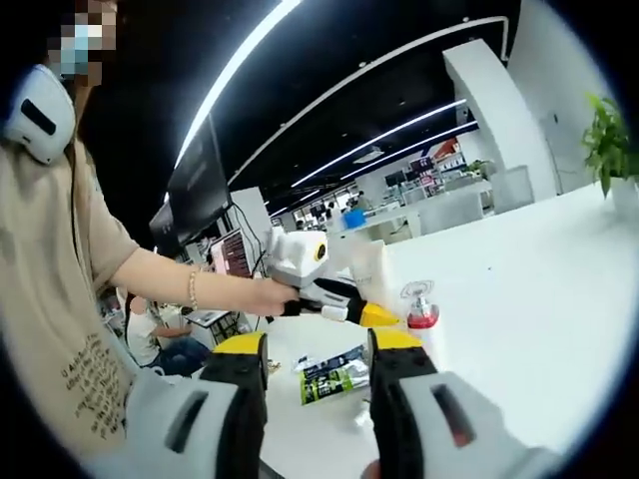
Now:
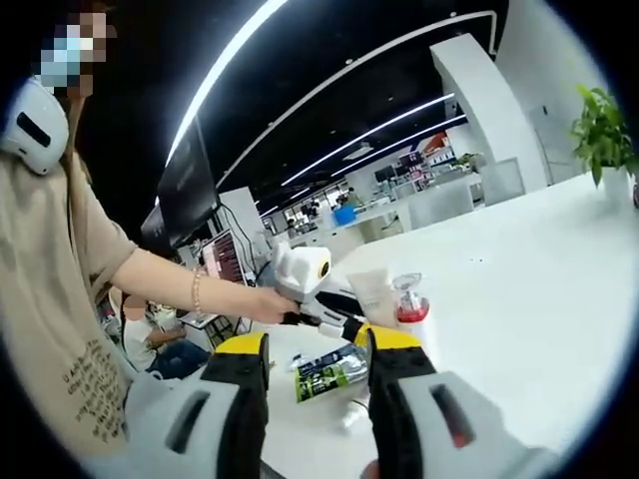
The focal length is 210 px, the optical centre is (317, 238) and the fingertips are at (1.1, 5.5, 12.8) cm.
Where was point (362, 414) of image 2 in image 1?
[365, 417]
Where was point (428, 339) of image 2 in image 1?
[437, 345]
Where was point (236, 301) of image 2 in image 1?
[233, 294]
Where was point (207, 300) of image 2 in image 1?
[204, 295]
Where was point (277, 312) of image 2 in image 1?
[276, 303]
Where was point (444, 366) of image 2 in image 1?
[448, 368]
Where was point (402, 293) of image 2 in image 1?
[413, 300]
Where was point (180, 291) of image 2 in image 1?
[180, 287]
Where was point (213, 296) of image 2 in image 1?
[210, 291]
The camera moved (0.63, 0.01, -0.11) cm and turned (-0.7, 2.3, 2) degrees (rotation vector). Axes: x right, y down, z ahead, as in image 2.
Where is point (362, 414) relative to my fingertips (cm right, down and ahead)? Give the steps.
In image 1: (365, 417)
Lens distortion: too large to triangulate
Depth: about 21.6 cm
Right of the camera: about 6.4 cm
Down from the camera: about 25.1 cm
From the fingertips = (right, down, depth) - fingertips = (6.4, 25.1, 21.6) - (1.1, 5.5, 12.8) = (5.3, 19.6, 8.8) cm
Would closing now pinch that exact spot? no
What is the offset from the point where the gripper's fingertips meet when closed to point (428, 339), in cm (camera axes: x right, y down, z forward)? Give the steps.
In image 1: (437, 345)
Lens distortion: too large to triangulate
Depth: about 21.5 cm
Right of the camera: about 14.0 cm
Down from the camera: about 12.7 cm
From the fingertips = (right, down, depth) - fingertips = (14.0, 12.7, 21.5) - (1.1, 5.5, 12.8) = (12.9, 7.2, 8.7) cm
Would closing now pinch that exact spot? no
